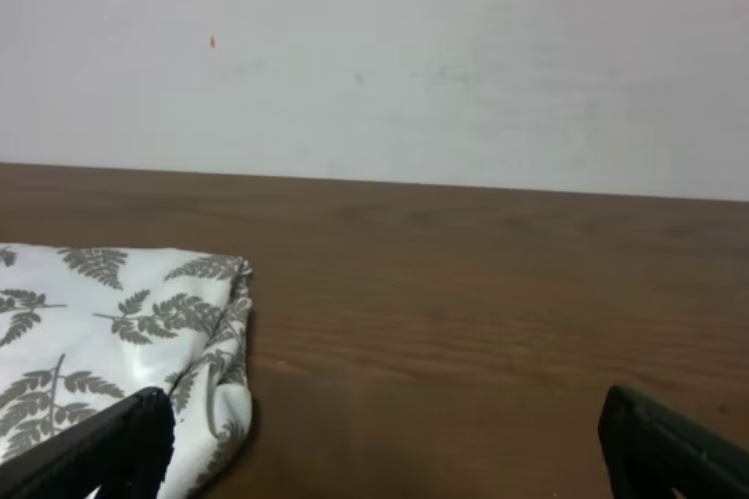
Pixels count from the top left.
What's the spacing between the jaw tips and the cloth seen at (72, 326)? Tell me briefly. 25.3 cm from the fingertips.
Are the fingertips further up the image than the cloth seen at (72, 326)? No.
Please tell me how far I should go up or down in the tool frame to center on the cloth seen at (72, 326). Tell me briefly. Go 8.7 cm down.
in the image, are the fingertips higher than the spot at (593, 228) No.
